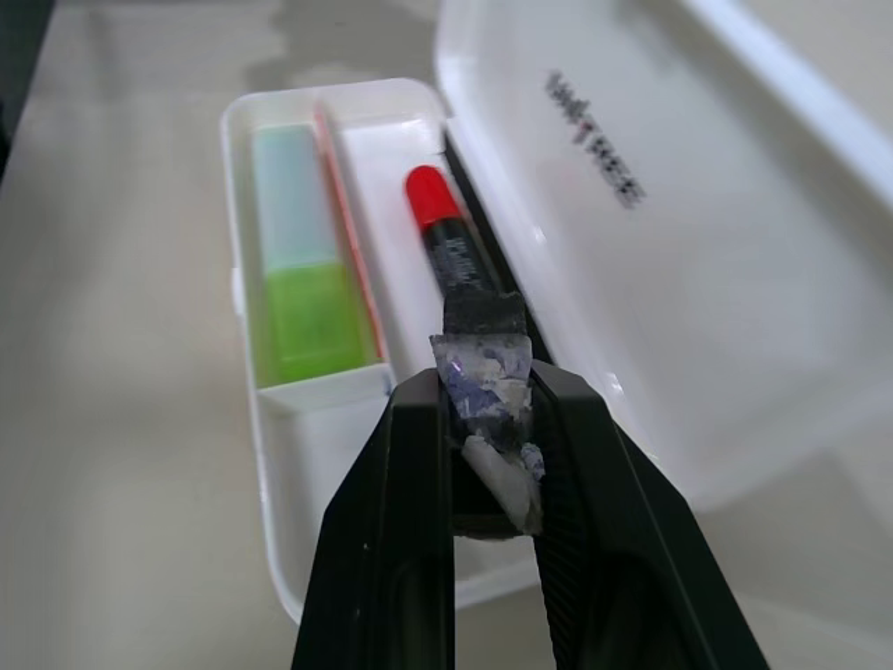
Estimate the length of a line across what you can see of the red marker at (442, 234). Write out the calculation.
Actual size ≈ 1.3 cm
Opposite edges: (425, 242), (465, 224)
Size in pixels = √((465 - 425)² + (242 - 224)²) = 44 px
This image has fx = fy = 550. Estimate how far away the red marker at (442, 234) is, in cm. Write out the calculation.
Distance from the camera = focal length · actual size / size in pixels = 550 · 1.3 / 44 = 16.2 cm
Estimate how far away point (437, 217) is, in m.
0.17
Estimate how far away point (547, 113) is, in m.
0.15
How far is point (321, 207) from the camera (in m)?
0.17
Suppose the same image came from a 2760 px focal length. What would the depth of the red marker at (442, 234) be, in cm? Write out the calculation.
Distance from the camera = focal length · actual size / size in pixels = 2760 · 1.3 / 44 = 81.5 cm
